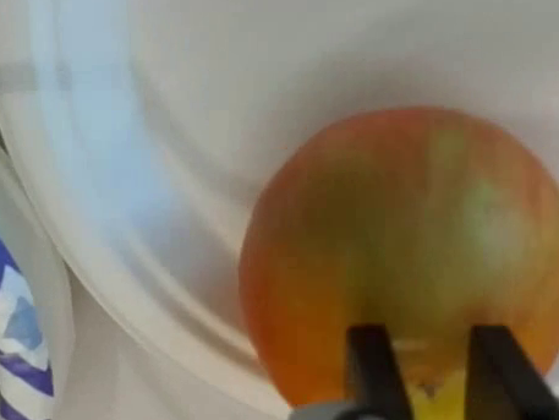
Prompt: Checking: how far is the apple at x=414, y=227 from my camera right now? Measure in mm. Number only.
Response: 174

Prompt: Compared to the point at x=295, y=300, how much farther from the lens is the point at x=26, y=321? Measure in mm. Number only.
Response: 28

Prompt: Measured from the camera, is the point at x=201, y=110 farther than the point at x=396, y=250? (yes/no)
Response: Yes

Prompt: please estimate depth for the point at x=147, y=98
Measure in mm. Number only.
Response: 221

